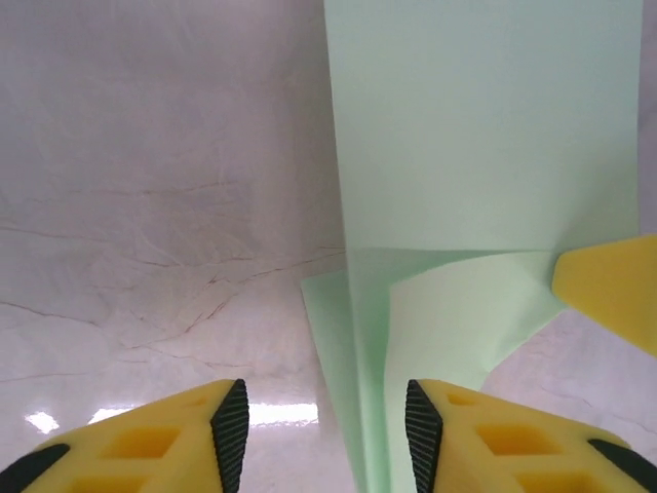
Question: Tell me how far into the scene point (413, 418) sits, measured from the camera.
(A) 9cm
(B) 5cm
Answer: A

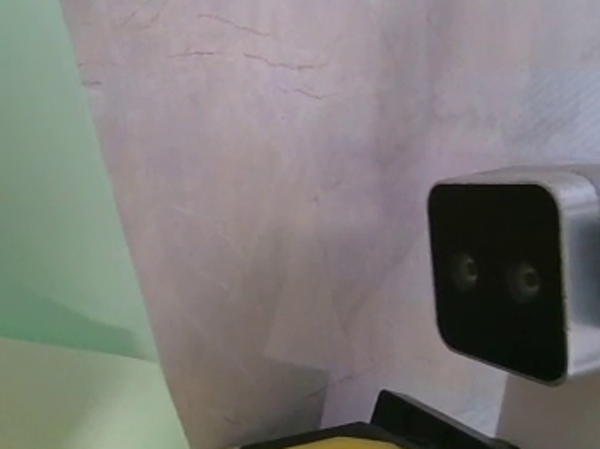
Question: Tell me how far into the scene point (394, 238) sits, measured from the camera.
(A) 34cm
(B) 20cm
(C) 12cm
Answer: B

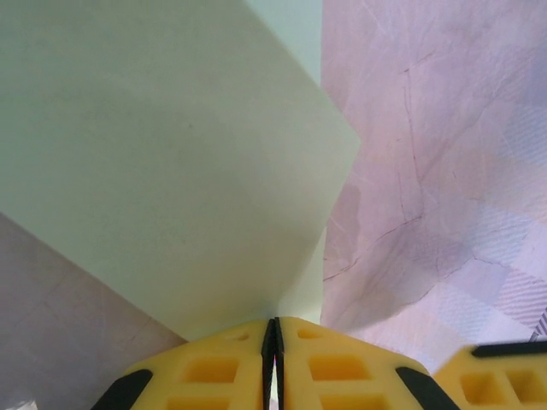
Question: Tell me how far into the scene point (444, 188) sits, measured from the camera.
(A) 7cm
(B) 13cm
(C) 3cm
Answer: B

